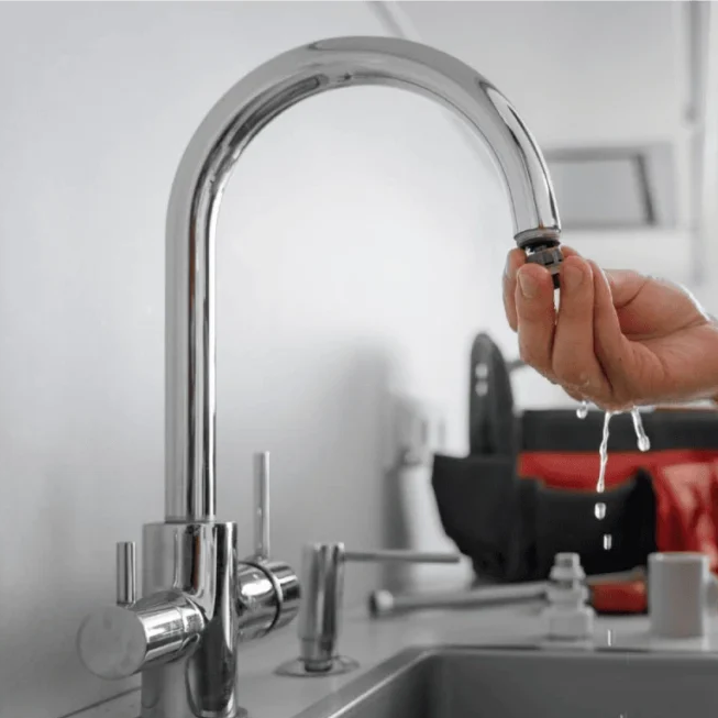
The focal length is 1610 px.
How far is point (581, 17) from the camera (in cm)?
126.3
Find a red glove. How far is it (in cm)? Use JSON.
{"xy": [700, 501], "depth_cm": 130.4}
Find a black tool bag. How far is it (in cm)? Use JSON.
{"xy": [567, 517], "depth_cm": 131.1}
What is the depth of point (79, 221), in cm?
85.7
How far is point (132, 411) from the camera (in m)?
0.905
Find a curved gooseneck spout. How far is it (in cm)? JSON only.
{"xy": [227, 152], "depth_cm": 82.4}
